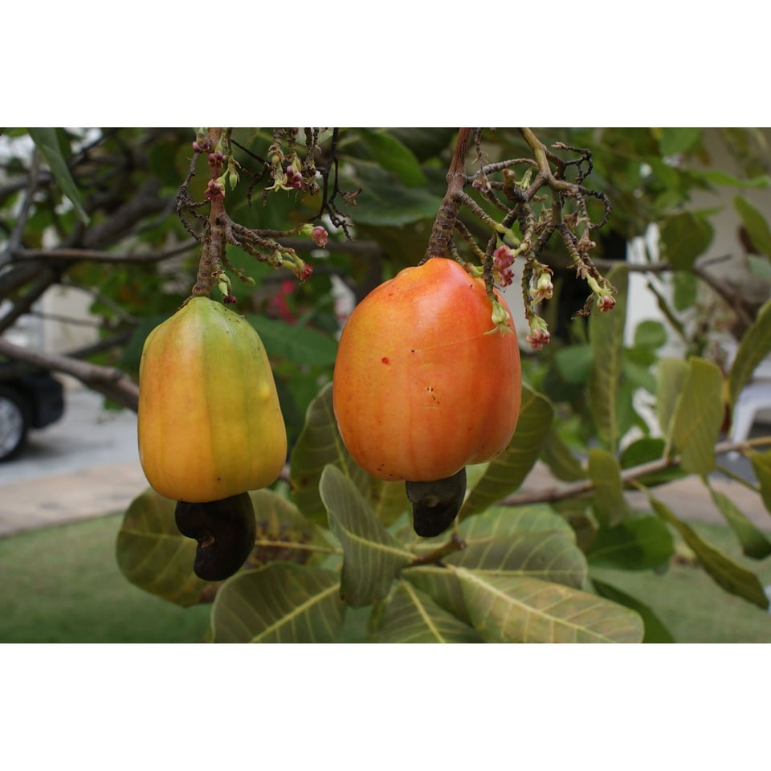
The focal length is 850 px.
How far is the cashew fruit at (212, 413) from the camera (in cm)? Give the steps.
Opposite edges: (209, 298), (209, 502)
Actual size ~ 7.9 cm
Size in the image = 502 - 298 = 204 px
Depth = focal length * actual size / size in the image = 850 * 7.9 / 204 = 32.9 cm
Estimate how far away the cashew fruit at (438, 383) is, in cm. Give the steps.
Opposite edges: (431, 258), (431, 481)
Actual size ~ 8.5 cm
Size in the image = 481 - 258 = 223 px
Depth = focal length * actual size / size in the image = 850 * 8.5 / 223 = 32.4 cm
